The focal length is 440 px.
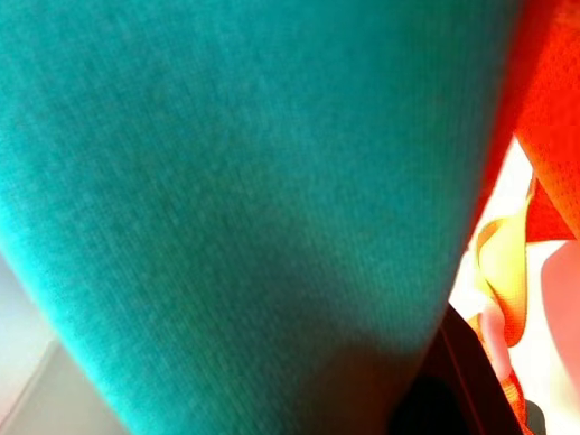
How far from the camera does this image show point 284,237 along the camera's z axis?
0.054 metres

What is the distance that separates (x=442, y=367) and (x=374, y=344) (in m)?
0.012

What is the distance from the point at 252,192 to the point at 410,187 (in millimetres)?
20

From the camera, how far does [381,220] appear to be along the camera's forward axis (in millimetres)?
56

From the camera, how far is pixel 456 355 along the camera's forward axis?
0.214 feet

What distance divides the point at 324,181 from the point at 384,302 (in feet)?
0.060

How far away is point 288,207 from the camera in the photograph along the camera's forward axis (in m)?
0.054

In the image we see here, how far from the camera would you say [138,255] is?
5.3 centimetres

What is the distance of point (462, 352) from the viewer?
66 mm

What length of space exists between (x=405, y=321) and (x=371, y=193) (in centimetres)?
1.9

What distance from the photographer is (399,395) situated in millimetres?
63

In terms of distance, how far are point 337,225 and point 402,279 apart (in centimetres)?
1.2

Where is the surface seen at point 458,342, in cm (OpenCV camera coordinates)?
(2.6, 1.9, 6.7)

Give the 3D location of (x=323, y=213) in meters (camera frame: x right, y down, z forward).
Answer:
(0.004, 0.000, 0.054)

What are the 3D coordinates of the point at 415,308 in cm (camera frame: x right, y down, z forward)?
(1.7, 1.2, 6.0)

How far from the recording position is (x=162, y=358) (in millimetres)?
54

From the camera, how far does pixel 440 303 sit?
6.2 cm
